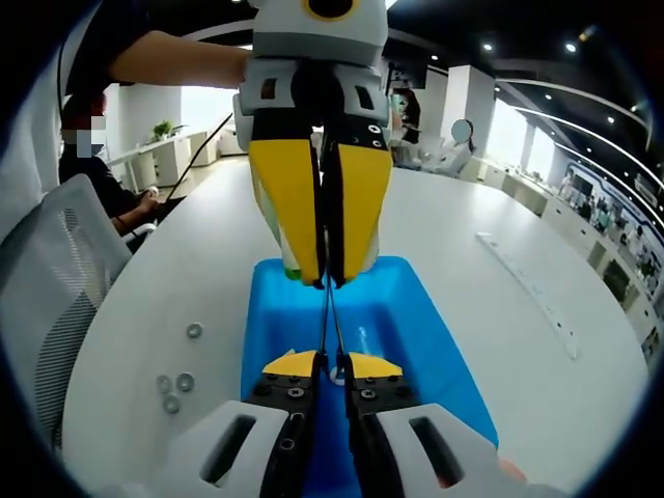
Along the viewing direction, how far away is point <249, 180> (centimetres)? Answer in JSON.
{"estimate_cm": 47.9}
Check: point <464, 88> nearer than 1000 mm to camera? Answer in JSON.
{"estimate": false}
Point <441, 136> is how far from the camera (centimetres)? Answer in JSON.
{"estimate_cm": 337.6}
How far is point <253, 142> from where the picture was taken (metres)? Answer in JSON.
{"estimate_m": 0.068}
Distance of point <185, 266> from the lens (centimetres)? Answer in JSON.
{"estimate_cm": 21.7}
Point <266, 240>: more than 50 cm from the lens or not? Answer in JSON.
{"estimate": false}
